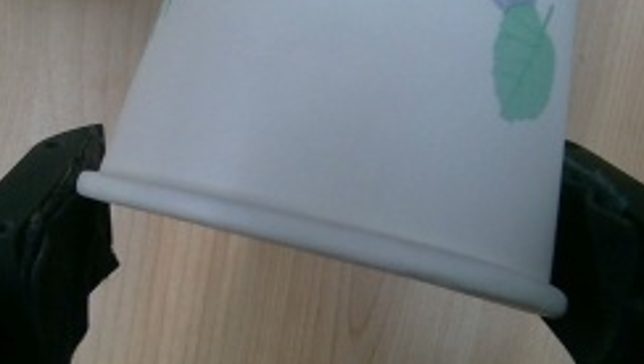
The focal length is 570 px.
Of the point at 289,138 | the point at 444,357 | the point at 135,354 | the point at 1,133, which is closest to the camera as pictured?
the point at 289,138

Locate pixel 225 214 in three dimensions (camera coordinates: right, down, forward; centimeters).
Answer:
(-1.0, 0.3, 6.1)

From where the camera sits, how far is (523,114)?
69 millimetres

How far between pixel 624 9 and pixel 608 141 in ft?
0.160

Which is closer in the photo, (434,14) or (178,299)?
(434,14)

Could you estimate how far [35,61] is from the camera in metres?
0.187

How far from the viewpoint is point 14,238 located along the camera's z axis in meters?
0.066

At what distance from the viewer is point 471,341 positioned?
9.15 inches

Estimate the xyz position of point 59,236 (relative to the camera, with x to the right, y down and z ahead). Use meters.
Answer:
(-0.036, 0.007, 0.075)

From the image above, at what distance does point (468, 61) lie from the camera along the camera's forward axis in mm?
65

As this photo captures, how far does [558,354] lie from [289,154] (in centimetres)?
21.4

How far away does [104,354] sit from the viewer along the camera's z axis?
20.7 centimetres

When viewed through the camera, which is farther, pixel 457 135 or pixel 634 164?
pixel 634 164

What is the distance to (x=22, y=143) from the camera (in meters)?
0.191

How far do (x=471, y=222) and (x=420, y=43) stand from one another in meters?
0.020

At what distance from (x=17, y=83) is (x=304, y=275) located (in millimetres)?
125

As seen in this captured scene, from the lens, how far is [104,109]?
19.5 cm
